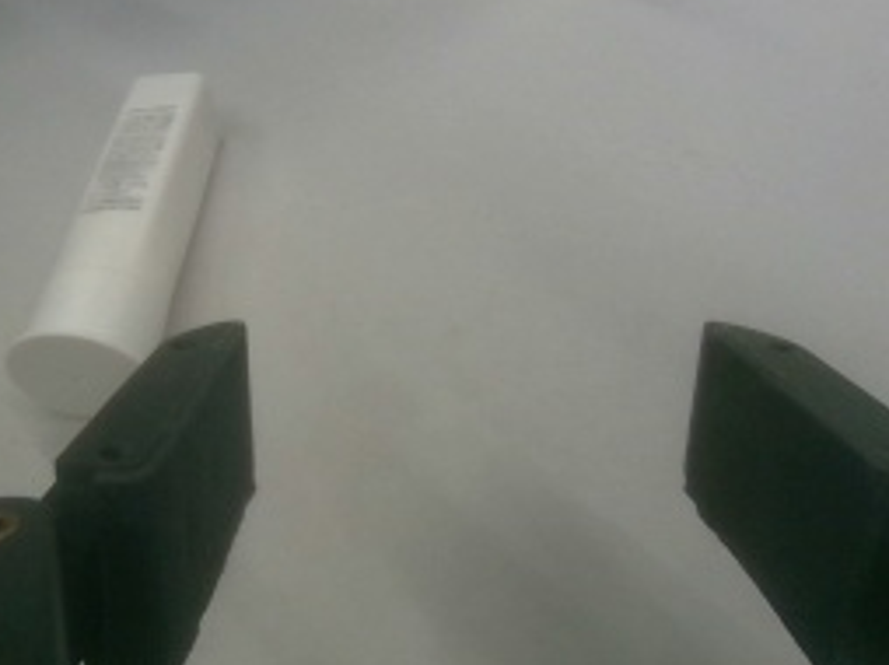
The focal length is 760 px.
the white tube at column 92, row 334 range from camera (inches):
5
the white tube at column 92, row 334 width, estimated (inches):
1
